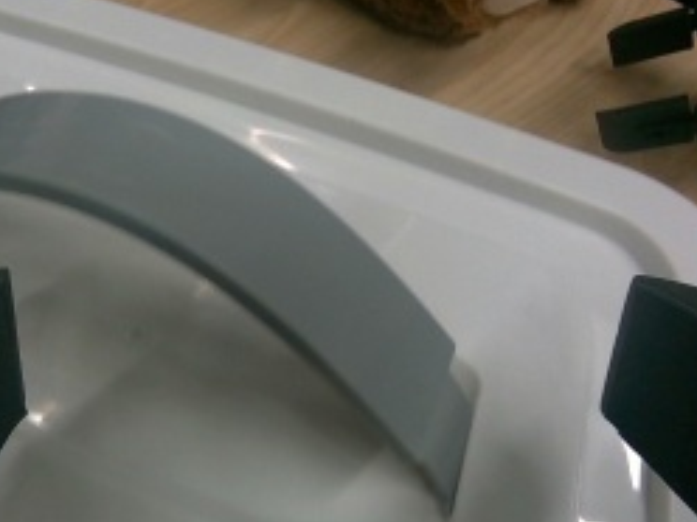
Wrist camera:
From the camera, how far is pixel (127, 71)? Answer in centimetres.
16.5

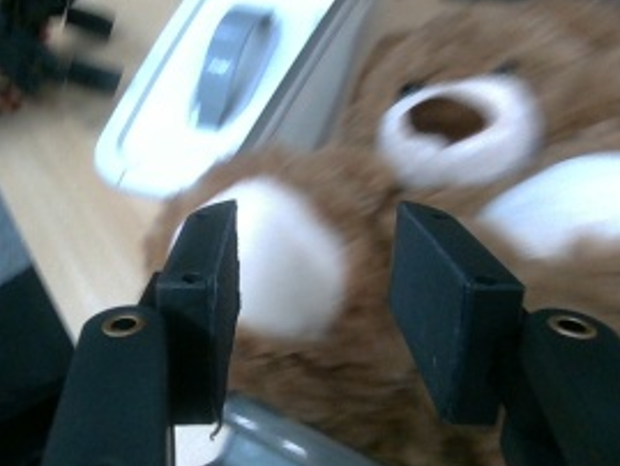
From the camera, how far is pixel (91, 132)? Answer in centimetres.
39.4

